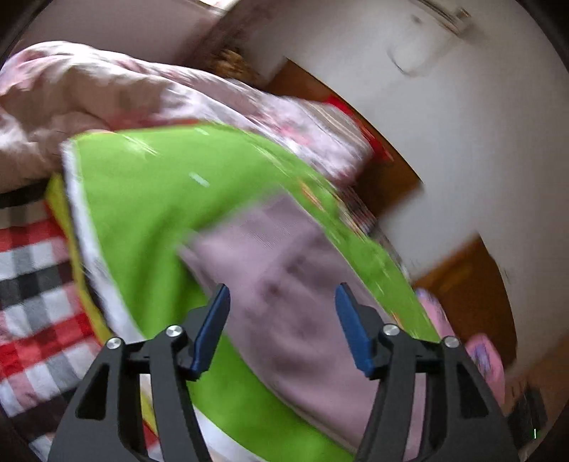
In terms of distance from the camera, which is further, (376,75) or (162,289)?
(376,75)

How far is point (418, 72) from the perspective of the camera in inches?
41.35

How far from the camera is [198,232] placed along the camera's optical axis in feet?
0.599

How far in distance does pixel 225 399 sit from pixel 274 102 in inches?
53.62

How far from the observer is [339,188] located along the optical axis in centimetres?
103.3

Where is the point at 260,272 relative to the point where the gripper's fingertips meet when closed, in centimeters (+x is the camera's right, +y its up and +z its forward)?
(-1.8, 0.6, 4.1)

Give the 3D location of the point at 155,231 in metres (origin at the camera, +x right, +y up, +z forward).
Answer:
(-0.107, 0.004, 0.163)

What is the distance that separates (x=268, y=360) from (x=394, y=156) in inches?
61.58

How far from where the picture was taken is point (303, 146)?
0.995 m

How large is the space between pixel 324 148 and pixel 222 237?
1.016 meters

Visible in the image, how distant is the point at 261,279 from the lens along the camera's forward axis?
0.167 m

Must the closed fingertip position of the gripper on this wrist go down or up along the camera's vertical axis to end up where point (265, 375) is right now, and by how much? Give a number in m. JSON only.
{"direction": "down", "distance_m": 0.067}

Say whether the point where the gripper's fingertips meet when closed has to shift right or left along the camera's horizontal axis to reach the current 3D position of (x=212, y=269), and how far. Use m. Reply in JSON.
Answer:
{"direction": "left", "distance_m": 0.052}

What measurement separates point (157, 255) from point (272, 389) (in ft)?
0.450

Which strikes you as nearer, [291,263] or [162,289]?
[162,289]

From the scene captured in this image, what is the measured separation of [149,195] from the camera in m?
0.180

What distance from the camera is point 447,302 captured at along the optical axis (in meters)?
1.267

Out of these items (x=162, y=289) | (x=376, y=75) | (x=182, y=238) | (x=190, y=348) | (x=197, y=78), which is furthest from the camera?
(x=376, y=75)

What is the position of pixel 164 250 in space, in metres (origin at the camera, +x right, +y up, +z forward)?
(-0.096, -0.012, 0.159)

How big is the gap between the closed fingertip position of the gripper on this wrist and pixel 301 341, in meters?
0.065

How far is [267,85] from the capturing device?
5.237 ft

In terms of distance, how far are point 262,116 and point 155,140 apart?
38.35 inches

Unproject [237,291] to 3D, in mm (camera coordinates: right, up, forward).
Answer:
(-33, -40, 152)

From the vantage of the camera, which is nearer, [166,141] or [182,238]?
[182,238]

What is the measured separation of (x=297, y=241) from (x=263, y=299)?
0.235 ft

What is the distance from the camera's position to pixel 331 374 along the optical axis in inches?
6.45

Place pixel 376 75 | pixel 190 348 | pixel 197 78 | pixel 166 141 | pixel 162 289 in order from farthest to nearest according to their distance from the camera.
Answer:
pixel 376 75
pixel 197 78
pixel 166 141
pixel 162 289
pixel 190 348
